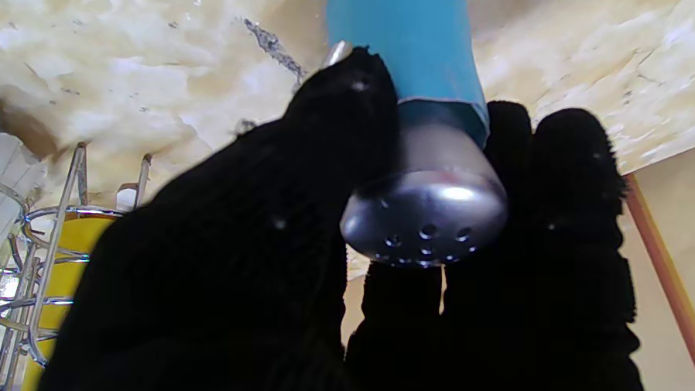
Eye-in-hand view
Prompt: How far is pixel <124, 39> from me, looking through this camera?
A: 149 mm
B: 28 mm
C: 49 mm
D: 85 mm
Response: A

Prompt: For this image, is the camera closer to pixel <212, 146> or not, when compared with pixel <311, 162>?
A: Yes
B: No
Response: B

Prompt: Estimate the camera's range to pixel <595, 9>.
A: 71 mm
B: 328 mm
C: 153 mm
Response: C

Prompt: Give me the range from the camera to pixel <264, 66>.
A: 28 mm
B: 50 mm
C: 165 mm
D: 91 mm
Response: C

Prompt: Can you measure pixel <212, 146> to pixel <595, 9>?
A: 173 mm
B: 623 mm
C: 1181 mm
D: 329 mm
Response: A

Prompt: In terms of distance to the camera, which is greater: pixel <399, 8> or pixel <378, 77>?
A: pixel <378, 77>
B: pixel <399, 8>
Response: B

Prompt: distance from pixel <378, 77> to pixel <124, 39>?
A: 33 mm
B: 59 mm
C: 105 mm
D: 187 mm
Response: C

